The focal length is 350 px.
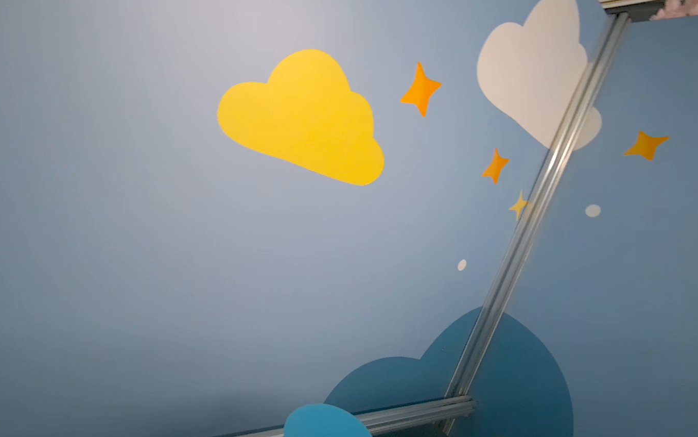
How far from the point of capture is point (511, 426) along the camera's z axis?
77.3 centimetres

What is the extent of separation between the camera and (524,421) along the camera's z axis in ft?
2.48

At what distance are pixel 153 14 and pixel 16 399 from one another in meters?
0.41

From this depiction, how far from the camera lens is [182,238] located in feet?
1.35

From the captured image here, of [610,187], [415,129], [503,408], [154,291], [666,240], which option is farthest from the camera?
[503,408]

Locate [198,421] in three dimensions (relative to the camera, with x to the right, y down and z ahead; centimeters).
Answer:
(-23.1, 29.2, 49.4)

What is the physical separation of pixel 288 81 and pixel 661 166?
692 millimetres

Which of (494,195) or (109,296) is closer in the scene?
(109,296)

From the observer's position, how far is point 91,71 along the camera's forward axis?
0.33m

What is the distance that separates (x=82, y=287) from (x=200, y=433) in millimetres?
284

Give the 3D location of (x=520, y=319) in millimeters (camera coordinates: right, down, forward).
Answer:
(396, 224, 806)

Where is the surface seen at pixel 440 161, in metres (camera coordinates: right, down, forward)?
(0.156, -0.086, 0.619)

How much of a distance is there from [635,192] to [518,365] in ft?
1.31

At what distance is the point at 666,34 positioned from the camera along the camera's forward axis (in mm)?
719

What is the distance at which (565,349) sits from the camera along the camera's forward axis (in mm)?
726

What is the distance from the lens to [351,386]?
26.15 inches

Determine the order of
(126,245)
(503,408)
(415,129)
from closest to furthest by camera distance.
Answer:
1. (126,245)
2. (415,129)
3. (503,408)

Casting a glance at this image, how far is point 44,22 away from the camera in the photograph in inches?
12.05

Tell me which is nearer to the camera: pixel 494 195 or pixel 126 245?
pixel 126 245

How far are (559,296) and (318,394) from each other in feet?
1.79

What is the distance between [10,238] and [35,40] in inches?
6.79

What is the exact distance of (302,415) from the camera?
0.902 ft

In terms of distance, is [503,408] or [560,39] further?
[503,408]
